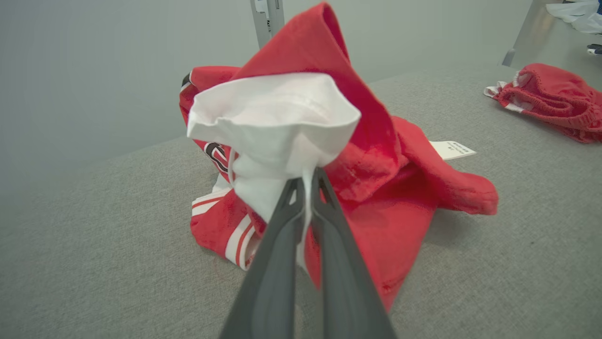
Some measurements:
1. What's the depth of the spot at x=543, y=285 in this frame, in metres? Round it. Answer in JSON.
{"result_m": 0.16}
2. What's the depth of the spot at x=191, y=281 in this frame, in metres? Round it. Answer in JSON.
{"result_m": 0.18}
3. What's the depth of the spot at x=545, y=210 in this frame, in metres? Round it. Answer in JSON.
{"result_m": 0.20}
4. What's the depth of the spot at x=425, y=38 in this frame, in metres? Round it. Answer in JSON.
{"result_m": 0.78}
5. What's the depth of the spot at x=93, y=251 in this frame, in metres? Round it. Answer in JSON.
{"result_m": 0.20}
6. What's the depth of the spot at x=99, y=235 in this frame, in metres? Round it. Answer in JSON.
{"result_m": 0.21}
